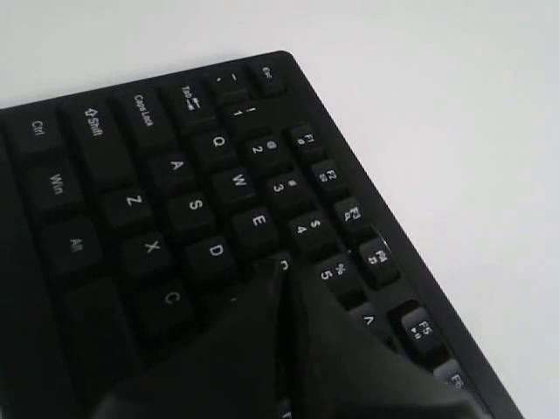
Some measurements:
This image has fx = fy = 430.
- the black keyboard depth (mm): 150
